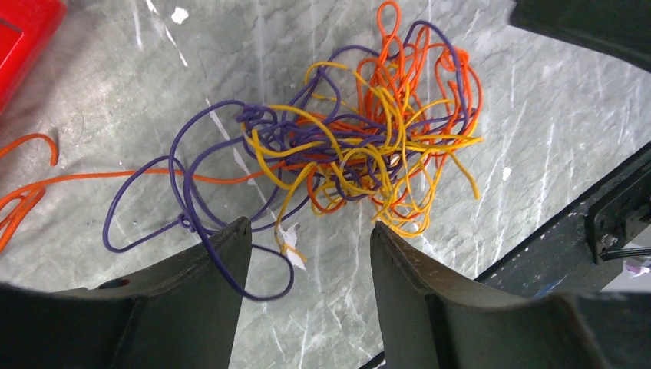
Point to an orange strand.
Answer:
(31, 193)

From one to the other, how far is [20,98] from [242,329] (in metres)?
0.159

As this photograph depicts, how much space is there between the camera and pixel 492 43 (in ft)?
0.724

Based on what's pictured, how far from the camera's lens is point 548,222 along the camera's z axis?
0.987 feet

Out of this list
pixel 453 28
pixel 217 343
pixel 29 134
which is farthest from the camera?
pixel 453 28

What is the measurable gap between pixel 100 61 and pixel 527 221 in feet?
1.046

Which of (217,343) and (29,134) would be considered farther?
(29,134)

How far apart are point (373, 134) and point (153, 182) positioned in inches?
4.43

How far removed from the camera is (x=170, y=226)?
16.9 centimetres

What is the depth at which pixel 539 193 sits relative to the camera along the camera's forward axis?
11.05 inches

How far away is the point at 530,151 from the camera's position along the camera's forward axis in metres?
0.263

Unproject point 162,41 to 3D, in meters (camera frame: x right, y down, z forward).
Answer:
(-0.073, -0.065, 0.148)

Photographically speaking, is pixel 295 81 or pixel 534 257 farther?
pixel 534 257

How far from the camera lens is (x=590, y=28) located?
81mm

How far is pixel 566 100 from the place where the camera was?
0.265m

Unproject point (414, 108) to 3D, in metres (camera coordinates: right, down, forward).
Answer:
(0.057, -0.050, 0.209)

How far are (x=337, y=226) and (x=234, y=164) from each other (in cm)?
7.5

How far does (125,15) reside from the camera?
14.0 cm
